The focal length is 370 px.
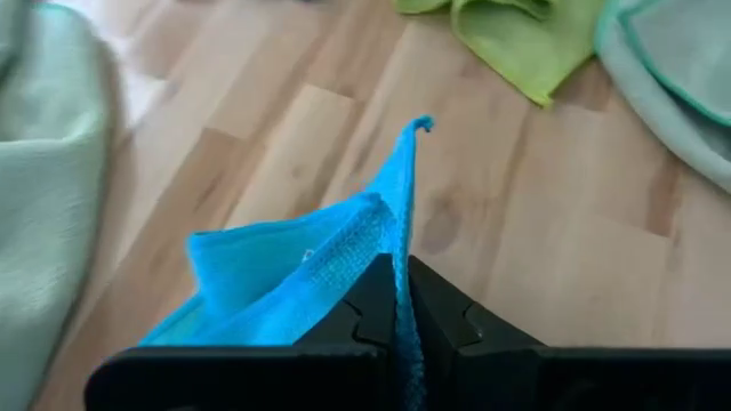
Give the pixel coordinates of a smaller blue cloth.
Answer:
[300, 274]

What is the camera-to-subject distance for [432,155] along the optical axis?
205 millimetres

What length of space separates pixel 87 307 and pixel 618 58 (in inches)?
12.48

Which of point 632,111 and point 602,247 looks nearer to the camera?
point 602,247

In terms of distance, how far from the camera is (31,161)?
0.193 metres

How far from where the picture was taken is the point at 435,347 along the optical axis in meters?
0.069

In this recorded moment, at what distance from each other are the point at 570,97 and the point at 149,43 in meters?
0.270

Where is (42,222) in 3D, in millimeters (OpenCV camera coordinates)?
(-168, 7, 189)

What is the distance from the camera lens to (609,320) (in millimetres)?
173

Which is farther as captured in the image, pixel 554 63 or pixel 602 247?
pixel 554 63

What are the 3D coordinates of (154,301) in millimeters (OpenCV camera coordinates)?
(-108, 47, 186)

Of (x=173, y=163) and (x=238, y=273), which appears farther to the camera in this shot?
(x=173, y=163)

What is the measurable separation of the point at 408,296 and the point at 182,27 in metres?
0.254

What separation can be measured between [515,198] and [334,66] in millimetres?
134

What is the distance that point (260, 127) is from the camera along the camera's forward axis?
0.217 meters

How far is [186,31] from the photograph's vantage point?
9.71 inches

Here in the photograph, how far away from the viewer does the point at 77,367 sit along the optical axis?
0.177 meters

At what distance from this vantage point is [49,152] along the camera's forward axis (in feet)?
0.647
